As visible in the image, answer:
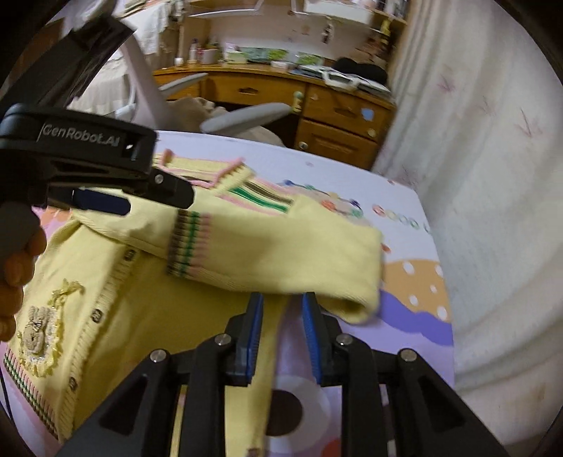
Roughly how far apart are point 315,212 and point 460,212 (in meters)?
0.247

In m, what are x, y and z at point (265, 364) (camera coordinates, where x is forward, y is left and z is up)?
(0.140, 0.012, -0.090)

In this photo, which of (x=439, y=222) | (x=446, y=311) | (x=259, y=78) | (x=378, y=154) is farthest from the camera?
(x=378, y=154)

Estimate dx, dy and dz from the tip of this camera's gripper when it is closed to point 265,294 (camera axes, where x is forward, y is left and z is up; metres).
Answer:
(0.052, 0.016, -0.009)

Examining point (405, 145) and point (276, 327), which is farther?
point (405, 145)

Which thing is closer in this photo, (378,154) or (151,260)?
(151,260)

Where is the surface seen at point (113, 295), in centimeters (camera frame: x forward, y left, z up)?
(14.5, 15.2, -4.8)

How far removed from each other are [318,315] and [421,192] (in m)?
0.533

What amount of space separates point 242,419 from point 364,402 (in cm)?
11.1

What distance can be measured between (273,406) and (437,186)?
538 millimetres

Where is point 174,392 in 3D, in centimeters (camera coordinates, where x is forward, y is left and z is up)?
(6.0, 4.1, -5.8)

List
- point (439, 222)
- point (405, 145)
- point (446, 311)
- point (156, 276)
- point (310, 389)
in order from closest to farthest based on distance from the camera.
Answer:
1. point (310, 389)
2. point (156, 276)
3. point (446, 311)
4. point (439, 222)
5. point (405, 145)

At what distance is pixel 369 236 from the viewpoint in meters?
0.226

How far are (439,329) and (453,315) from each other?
15.7 centimetres

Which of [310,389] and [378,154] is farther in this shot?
[378,154]

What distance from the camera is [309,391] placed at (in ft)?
0.452

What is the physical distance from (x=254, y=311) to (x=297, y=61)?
1454mm

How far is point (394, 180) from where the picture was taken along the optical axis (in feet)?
2.207

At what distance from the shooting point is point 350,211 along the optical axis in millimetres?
277

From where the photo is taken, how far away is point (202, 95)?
79.9 cm

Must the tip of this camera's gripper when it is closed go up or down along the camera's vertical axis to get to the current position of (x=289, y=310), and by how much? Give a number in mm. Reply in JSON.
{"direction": "down", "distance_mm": 23}

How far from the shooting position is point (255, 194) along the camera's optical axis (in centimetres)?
25.4

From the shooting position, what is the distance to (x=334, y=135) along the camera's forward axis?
0.819 metres

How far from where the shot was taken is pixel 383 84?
0.672 m

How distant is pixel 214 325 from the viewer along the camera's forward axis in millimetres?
156

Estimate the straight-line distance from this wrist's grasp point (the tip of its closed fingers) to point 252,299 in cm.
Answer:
2.6

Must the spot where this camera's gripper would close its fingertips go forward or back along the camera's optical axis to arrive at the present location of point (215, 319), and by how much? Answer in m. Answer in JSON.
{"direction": "forward", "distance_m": 0.030}
